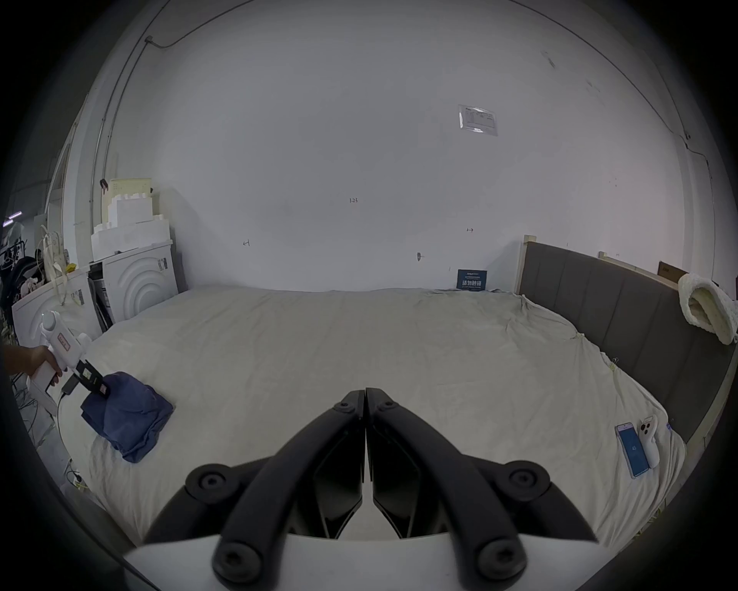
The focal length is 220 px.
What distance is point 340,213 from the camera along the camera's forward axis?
1.062 metres

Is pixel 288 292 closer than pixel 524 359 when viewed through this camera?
No

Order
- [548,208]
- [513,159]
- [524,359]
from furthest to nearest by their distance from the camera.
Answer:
[548,208] → [513,159] → [524,359]

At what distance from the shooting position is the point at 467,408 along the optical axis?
0.386 meters

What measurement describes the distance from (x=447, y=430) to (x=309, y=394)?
0.956 ft

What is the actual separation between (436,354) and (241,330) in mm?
639

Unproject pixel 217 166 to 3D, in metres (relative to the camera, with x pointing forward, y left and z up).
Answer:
(0.979, 0.936, 0.796)

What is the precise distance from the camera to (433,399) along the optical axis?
1.374ft

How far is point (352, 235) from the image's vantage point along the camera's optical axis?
109.5 cm

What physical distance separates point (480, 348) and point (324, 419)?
2.022ft

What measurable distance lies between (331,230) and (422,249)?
1.596 ft

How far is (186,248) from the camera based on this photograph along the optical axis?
116.7 centimetres

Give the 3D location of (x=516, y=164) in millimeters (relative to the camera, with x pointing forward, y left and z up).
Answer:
(894, -815, 730)

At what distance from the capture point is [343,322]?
76.6cm

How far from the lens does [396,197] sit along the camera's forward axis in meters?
1.021

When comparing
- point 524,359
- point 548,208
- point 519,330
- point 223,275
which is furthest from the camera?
point 223,275

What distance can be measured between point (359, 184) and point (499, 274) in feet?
3.012

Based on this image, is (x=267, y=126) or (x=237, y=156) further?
(x=237, y=156)

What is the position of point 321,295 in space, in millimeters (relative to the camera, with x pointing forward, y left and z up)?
(1051, 235, 4)

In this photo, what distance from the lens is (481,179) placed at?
0.950m

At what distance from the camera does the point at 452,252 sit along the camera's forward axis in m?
1.092

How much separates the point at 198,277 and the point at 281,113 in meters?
1.193

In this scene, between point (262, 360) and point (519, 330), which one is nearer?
point (262, 360)
